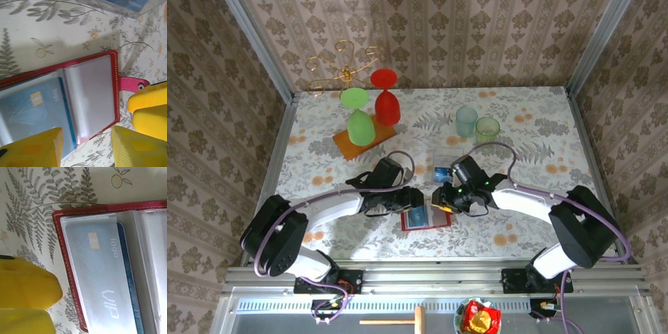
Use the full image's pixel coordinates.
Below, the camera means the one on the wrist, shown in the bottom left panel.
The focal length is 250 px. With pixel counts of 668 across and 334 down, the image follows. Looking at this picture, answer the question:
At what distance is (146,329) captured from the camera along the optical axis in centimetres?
15.1

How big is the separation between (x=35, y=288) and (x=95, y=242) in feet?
0.146

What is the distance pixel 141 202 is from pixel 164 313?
0.210ft

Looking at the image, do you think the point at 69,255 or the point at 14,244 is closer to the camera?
the point at 69,255

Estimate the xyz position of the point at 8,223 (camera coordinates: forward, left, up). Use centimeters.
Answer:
(28.3, 7.7, 2.8)

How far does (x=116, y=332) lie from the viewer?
0.566 ft

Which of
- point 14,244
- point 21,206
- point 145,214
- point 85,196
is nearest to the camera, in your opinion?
point 145,214

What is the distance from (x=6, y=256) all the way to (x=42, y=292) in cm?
3.5

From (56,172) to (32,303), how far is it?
3.74 inches

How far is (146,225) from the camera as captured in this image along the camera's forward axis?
129 mm

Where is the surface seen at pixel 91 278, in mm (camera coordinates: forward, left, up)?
(175, -6, -19)

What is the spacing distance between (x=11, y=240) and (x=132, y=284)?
0.182 meters

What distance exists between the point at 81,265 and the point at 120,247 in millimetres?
44

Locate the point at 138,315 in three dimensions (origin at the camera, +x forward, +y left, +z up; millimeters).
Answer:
(150, -33, -40)

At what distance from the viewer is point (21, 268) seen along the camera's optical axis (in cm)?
15.1

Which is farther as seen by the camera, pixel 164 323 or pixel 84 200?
pixel 84 200

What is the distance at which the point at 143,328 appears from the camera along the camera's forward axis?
152 mm

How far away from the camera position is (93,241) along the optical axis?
0.160 meters

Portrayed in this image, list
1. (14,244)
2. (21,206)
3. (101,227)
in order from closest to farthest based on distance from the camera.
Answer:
(101,227) < (21,206) < (14,244)

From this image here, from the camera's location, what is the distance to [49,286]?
0.145 m

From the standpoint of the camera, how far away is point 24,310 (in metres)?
0.112

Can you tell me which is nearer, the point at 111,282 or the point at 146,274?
the point at 146,274

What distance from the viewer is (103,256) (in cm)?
15.8
